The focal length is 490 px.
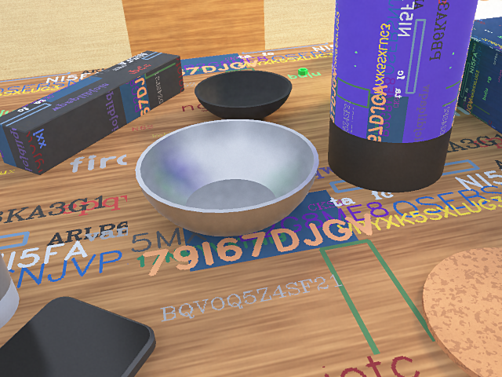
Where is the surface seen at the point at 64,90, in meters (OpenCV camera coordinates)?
(-0.166, -0.087, 0.432)

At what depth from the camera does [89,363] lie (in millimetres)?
226

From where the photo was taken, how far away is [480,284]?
0.861ft

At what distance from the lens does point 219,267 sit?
0.289 metres

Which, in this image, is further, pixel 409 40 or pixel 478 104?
pixel 478 104

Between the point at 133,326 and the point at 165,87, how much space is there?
0.995 feet

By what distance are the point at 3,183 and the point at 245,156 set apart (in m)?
0.191

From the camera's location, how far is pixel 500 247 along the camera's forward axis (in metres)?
0.286

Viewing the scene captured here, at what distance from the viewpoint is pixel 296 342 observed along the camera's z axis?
24.1cm

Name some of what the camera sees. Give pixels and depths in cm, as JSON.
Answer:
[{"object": "box", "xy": [87, 111], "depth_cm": 41.2}]

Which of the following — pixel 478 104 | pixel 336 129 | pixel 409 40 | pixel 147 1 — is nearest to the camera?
pixel 409 40

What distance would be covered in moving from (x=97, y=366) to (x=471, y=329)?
180mm

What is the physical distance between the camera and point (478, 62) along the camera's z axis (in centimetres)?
42.1

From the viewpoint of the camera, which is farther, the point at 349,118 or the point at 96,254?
the point at 349,118

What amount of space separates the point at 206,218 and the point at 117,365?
8.8 centimetres

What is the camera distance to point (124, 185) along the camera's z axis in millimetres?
369

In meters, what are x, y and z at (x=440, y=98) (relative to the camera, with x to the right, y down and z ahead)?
(0.121, -0.057, 0.310)

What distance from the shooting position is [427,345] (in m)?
0.236
